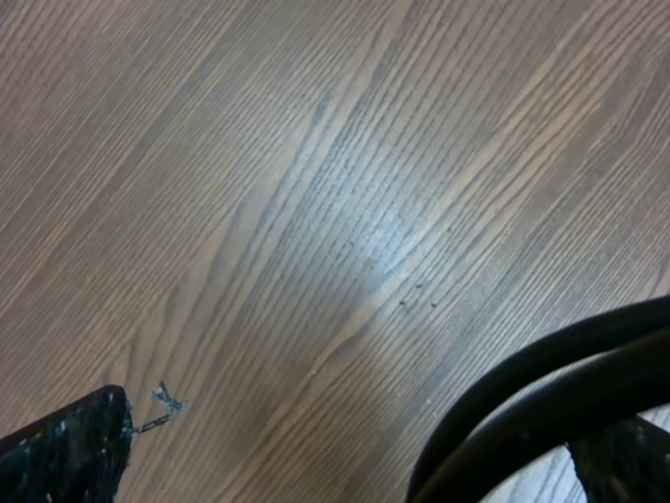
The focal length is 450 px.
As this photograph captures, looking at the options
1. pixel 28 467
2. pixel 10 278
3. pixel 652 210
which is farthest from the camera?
pixel 10 278

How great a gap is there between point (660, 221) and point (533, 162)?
0.107 m

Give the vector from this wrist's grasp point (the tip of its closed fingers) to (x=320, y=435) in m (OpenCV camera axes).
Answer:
(-0.014, 0.102, 0.241)

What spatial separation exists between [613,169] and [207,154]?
0.313 m

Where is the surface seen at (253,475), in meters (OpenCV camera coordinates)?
(-0.060, 0.166, 0.337)

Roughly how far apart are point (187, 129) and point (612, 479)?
34.9 centimetres

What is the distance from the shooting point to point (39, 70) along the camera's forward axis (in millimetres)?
366

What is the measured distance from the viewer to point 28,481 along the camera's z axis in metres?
0.068

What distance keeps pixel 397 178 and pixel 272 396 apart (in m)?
0.189

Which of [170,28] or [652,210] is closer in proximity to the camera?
[652,210]

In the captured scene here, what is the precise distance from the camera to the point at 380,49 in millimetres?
353

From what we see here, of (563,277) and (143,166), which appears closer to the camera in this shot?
(563,277)

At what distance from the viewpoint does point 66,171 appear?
14.14 inches

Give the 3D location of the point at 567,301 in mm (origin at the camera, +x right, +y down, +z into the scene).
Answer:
(176, 37, 333)

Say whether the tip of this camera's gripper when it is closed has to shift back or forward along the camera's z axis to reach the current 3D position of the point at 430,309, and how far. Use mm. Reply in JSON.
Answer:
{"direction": "forward", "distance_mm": 243}

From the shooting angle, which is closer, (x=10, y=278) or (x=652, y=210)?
(x=652, y=210)

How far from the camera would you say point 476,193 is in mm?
342

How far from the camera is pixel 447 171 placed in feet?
1.129

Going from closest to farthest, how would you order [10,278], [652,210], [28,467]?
[28,467], [652,210], [10,278]

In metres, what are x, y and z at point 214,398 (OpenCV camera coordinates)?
(-0.089, 0.110, 0.342)

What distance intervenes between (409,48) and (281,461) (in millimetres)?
330

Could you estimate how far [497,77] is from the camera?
0.347 meters

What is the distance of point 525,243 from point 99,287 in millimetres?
325

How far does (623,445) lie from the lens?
0.246 feet

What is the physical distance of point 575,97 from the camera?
0.343 m

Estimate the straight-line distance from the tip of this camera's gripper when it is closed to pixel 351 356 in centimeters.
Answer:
24.8

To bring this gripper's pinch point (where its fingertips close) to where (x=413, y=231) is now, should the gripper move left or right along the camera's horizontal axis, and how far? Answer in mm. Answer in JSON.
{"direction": "right", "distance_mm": 57}
